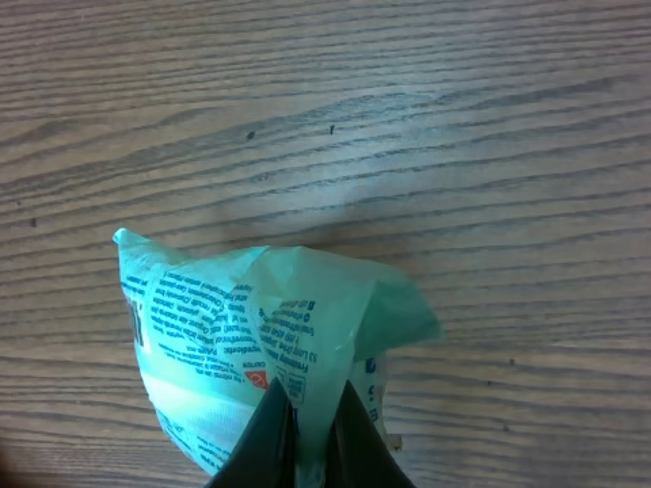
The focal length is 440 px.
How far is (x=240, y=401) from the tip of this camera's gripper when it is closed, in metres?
0.016

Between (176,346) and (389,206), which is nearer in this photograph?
(176,346)

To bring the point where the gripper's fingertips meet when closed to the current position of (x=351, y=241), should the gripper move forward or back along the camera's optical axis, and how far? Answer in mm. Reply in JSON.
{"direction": "forward", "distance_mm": 117}

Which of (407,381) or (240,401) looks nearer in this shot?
(240,401)

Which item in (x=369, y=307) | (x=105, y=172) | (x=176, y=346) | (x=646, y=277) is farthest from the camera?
(x=105, y=172)

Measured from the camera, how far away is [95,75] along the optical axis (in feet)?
0.719

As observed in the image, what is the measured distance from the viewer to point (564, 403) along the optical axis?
20.7 cm

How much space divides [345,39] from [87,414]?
235 millimetres

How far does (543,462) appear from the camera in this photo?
210 mm

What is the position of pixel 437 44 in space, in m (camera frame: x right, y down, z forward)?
(0.051, -0.092, 0.202)

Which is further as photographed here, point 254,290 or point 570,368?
point 570,368

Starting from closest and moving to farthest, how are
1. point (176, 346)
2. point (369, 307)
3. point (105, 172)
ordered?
point (369, 307) < point (176, 346) < point (105, 172)

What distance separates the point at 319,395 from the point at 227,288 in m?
0.036

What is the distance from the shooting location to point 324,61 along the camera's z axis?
0.207 meters

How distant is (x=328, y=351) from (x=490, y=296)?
15.0 centimetres

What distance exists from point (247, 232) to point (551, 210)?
0.142 meters

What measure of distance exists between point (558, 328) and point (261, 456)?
0.605ft

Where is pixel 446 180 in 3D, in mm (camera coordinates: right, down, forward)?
(56, -29, 206)

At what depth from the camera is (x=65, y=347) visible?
0.759 feet

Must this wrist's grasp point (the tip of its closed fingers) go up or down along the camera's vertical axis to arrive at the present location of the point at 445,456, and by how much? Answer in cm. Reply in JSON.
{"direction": "down", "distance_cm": 6.8}

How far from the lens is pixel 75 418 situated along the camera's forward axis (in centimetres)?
23.4

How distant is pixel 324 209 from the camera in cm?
21.2

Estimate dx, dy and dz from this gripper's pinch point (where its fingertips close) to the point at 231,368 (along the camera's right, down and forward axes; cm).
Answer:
(-1.8, -0.7, 0.3)

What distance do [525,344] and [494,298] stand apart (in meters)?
0.026

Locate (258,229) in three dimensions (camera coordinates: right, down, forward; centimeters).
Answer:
(-3.3, -0.7, 21.6)

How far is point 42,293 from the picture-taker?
231mm

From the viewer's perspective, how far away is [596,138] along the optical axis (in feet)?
0.649
